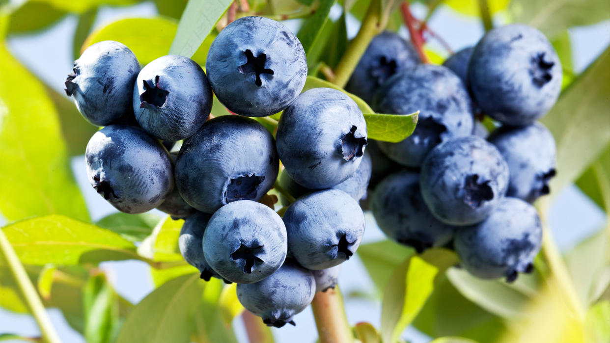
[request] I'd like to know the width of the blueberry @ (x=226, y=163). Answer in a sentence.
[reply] I'd estimate 1.6 centimetres.
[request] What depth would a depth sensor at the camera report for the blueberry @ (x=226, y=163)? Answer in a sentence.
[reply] It's 12.8 centimetres away.
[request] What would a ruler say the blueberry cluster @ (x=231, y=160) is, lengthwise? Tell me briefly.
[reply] Probably 5.1 centimetres.
